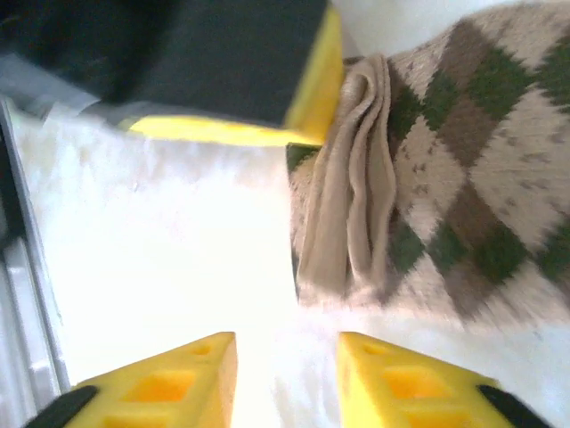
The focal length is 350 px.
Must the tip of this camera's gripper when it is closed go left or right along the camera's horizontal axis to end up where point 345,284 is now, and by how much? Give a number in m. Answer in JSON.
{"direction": "right", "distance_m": 0.018}

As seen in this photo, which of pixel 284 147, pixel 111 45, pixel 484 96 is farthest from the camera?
pixel 284 147

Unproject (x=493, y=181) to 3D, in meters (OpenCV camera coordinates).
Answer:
(0.052, -0.009, 0.087)

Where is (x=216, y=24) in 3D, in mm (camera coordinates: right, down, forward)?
(-14, -41, 73)

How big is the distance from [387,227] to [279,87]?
0.171 ft

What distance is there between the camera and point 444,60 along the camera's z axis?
0.319ft

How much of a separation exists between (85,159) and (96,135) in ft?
0.051

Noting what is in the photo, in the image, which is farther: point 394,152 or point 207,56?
point 394,152

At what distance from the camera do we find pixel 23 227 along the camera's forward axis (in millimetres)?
230

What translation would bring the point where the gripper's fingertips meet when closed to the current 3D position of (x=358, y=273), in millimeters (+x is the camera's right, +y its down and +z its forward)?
(21, -19, 11)

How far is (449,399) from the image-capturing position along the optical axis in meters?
0.062

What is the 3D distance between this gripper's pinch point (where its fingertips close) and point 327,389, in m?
0.043

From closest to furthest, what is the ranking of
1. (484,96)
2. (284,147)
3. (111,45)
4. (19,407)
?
1. (111,45)
2. (484,96)
3. (284,147)
4. (19,407)

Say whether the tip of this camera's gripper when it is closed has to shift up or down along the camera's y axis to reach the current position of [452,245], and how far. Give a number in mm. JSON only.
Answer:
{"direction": "up", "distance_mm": 28}

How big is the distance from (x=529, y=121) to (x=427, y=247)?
0.040 metres

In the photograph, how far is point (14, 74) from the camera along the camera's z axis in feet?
0.204

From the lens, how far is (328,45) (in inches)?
3.61

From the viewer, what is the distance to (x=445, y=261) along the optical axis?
0.319ft

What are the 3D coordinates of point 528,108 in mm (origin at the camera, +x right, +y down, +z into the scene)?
(58, -26, 82)

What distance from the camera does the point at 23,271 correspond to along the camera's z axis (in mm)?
225

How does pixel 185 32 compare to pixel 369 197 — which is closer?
pixel 185 32

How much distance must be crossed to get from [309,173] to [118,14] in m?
0.068

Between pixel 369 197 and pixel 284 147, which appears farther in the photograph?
pixel 284 147

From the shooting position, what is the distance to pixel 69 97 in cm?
6.7

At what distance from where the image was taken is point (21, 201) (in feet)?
0.763

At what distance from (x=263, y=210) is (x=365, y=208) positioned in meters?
0.049
